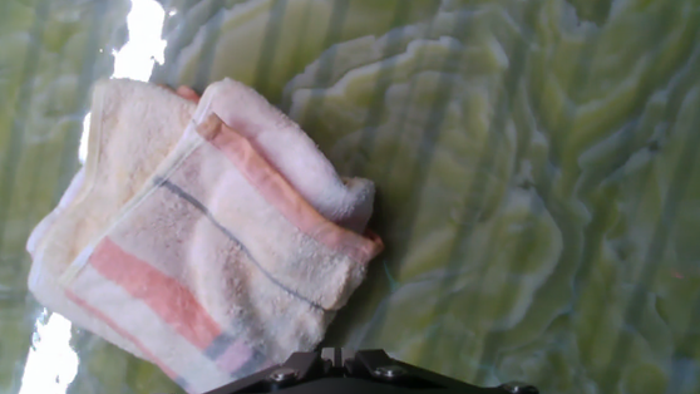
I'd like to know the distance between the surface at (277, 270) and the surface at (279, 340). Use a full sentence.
Measured point to point, the surface at (277, 270) and the surface at (279, 340) are 4.5 cm apart.

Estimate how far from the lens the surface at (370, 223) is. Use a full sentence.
The surface at (370, 223) sits 38.5 cm from the camera.

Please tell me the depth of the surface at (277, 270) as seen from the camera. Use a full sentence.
The z-distance from the camera to the surface at (277, 270) is 34.4 cm.

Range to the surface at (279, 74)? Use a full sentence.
The distance between the lens and the surface at (279, 74) is 38.1 cm.

